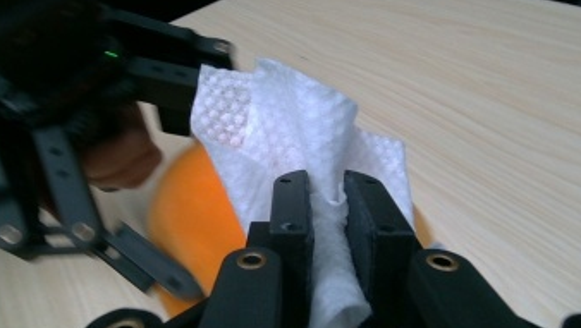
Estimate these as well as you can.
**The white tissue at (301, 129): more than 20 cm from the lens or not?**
no

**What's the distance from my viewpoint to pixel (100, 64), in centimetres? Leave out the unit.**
14.7

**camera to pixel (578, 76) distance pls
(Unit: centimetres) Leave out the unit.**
32.7

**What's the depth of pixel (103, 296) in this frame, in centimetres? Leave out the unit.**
23.9

